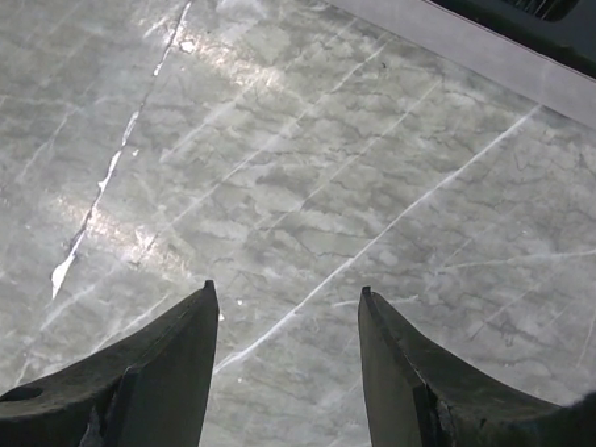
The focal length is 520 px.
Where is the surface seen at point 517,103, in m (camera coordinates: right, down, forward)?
(0.113, -0.062, 0.266)

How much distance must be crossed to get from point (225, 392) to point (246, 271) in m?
0.070

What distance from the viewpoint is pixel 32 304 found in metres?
0.283

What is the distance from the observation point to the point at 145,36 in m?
0.268

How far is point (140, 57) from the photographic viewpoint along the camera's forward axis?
269 millimetres

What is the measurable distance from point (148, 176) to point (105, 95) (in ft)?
0.154

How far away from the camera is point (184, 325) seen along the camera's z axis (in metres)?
0.113

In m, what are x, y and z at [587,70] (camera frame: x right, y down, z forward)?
(0.120, -0.064, 0.213)

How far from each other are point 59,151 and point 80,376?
0.719 feet

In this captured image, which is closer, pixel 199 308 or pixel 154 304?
pixel 199 308

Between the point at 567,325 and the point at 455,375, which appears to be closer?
the point at 455,375

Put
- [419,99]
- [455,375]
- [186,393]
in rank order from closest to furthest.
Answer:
[455,375] < [186,393] < [419,99]

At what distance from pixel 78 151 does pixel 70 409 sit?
23.5 centimetres

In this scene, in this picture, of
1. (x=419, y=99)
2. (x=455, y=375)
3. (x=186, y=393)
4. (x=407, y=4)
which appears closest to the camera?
(x=455, y=375)

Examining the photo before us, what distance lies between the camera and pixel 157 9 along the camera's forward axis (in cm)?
26.7

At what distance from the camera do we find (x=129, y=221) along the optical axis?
10.92 inches

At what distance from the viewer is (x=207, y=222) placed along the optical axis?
27.6cm

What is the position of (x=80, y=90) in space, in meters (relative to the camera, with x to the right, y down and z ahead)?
(-0.113, -0.069, 0.272)

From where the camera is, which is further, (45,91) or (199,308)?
(45,91)

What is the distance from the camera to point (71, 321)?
0.930ft

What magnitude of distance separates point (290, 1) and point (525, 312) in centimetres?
20.5

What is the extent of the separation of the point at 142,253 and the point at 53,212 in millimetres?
53

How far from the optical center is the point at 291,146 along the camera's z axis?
27.1 cm
